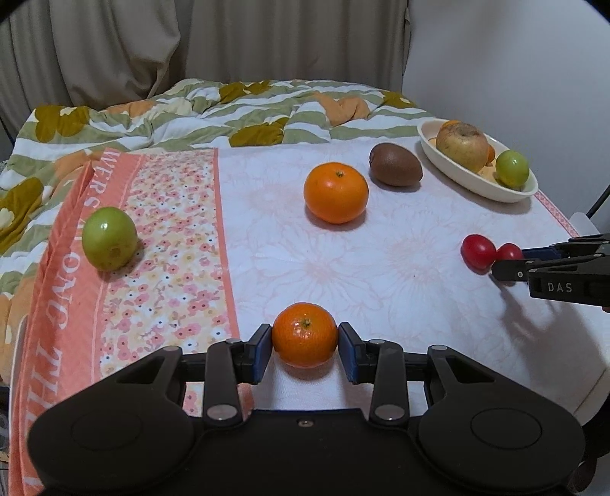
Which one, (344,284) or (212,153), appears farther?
(212,153)

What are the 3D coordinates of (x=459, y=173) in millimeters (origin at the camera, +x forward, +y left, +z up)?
(292, -184, 110)

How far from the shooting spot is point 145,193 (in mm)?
275

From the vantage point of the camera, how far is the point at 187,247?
229 mm

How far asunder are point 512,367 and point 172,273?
0.932ft

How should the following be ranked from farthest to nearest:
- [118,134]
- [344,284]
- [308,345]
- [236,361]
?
[118,134]
[344,284]
[308,345]
[236,361]

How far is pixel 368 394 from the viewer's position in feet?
0.536

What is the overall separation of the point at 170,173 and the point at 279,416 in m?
0.321

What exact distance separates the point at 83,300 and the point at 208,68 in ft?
4.393

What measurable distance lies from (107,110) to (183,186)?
0.851m

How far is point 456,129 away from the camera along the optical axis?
29.0cm

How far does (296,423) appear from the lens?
0.197ft

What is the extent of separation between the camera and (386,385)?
2.99 inches

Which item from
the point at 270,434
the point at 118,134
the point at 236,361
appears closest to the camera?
the point at 270,434

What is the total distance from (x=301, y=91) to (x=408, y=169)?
87.9cm

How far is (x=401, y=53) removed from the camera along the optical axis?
1098 mm

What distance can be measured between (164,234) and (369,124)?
0.827 m

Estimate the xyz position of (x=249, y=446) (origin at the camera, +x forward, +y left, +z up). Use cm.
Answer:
(5.1, 1.2, -3.8)

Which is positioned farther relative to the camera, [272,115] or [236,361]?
[272,115]

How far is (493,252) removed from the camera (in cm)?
22.0

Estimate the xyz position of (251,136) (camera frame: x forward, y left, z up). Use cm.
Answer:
(69.4, 14.5, 34.3)

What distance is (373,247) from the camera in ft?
0.791

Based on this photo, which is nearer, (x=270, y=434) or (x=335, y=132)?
(x=270, y=434)
